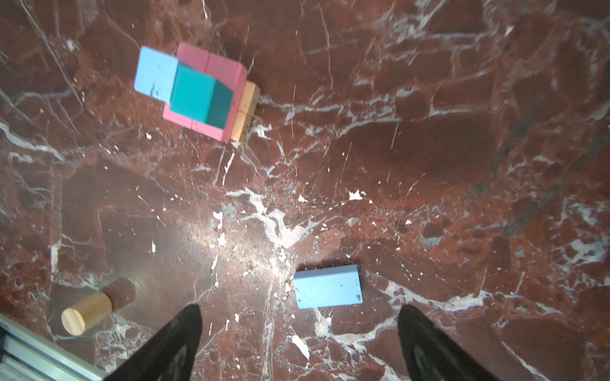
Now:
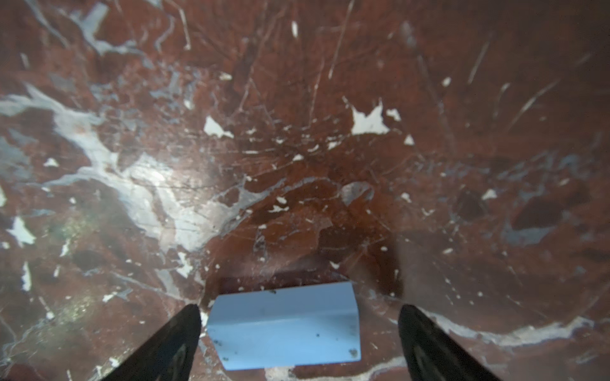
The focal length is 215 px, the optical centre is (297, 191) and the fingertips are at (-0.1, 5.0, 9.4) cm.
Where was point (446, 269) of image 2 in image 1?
[400, 258]
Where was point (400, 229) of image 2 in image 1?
[374, 237]
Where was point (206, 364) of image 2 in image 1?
[285, 318]
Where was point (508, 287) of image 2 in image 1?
[434, 270]
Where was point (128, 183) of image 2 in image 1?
[268, 219]
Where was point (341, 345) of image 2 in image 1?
[352, 292]
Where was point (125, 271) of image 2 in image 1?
[257, 259]
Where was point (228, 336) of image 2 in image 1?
[301, 285]
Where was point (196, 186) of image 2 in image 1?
[292, 220]
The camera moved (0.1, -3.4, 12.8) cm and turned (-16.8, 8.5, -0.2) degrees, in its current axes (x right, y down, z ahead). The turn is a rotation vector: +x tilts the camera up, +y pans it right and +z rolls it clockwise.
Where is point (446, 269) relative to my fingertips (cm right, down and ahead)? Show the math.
In image 1: (400, 258)
Lens distortion: small
Without the rotation = (400, 258) rotated by (16.8, -8.5, 0.2) degrees = (359, 191)
Shift in x = 359 − 446 = -87 px
Pixels from centre = 359 − 297 = 62 px
Depth = (focal length × move right − pixels from centre × move ahead) / shift = (215 × 0.1 − 62 × 12.8) / (-87) = (21.5 − 793.6) / (-87) = -772.1 / (-87) = 8.9 cm
Right of the camera ≈ 6.2 cm
Down from the camera ≈ 3.0 cm
From the fingertips = (right, down, depth) − fingertips = (6.2, 3.0, 8.9) − (-0.1, 5.0, 9.4) = (6.3, -2.0, -0.5) cm
If I closed now, would that point be between the fingertips? no
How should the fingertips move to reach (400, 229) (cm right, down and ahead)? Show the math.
In image 1: (374, 237)
Lens distortion: small
Without the rotation = (374, 237) rotated by (16.8, -8.5, 0.2) degrees = (338, 173)
Shift in x = 338 − 400 = -62 px
Pixels from centre = 338 − 297 = 41 px
Depth = (focal length × move right − pixels from centre × move ahead) / shift = (215 × 0.1 − 41 × 12.8) / (-62) = (21.5 − 524.8) / (-62) = -503.3 / (-62) = 8.1 cm
Right of the camera = (x − centre x) × depth / focal length = (400 − 297) × 8.1 / 215 = 3.9 cm
Down from the camera = (y − centre y) × depth / focal length = (229 − 191) × 8.1 / 215 = 1.4 cm
From the fingertips = (right, down, depth) − fingertips = (3.9, 1.4, 8.1) − (-0.1, 5.0, 9.4) = (4.0, -3.6, -1.3) cm
If I closed now, would that point be between the fingertips? no
